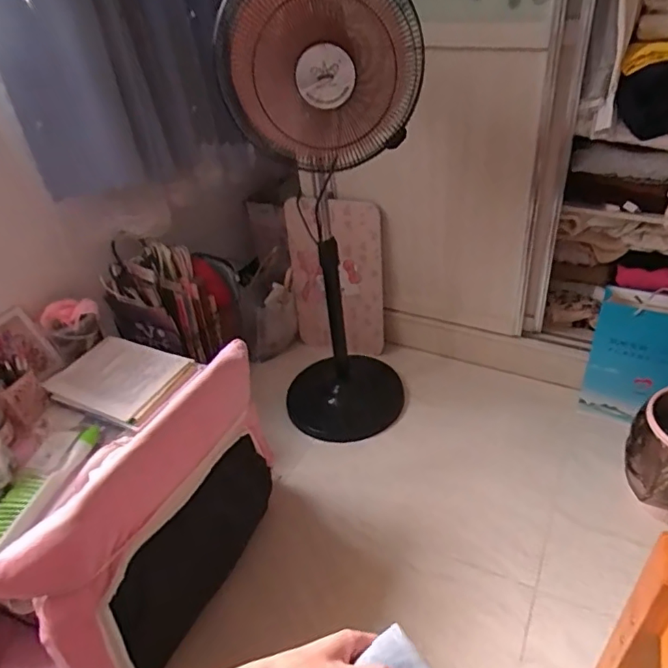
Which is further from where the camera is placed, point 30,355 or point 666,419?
point 30,355

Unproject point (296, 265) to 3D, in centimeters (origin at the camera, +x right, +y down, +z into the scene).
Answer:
(-10.7, -20.7, 158.8)

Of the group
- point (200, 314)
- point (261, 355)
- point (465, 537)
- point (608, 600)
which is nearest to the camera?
point (608, 600)

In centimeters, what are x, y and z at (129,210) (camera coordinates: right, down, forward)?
(-51.6, -31.6, 138.1)

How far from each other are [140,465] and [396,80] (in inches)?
27.90

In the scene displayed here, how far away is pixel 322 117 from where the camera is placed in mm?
1038

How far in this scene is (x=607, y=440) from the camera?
1.23m

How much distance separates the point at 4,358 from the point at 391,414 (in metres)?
0.89

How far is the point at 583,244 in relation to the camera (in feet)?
4.28

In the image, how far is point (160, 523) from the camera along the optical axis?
812 millimetres

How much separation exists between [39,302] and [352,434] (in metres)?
0.94

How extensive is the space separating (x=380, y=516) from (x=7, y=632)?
28.99 inches

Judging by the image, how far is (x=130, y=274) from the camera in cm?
138.7

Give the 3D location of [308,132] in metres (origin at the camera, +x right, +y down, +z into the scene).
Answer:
(-0.049, -0.415, 1.083)

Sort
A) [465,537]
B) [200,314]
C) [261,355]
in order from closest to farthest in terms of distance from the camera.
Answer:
[465,537] → [200,314] → [261,355]

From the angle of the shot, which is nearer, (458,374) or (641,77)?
(641,77)

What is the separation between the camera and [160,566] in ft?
2.67

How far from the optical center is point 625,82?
98.3cm

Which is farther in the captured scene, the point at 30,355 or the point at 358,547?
the point at 30,355

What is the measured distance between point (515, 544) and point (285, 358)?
0.89 meters

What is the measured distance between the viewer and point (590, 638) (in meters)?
0.90

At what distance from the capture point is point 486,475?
121.2cm

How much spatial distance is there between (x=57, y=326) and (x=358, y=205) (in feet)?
2.65
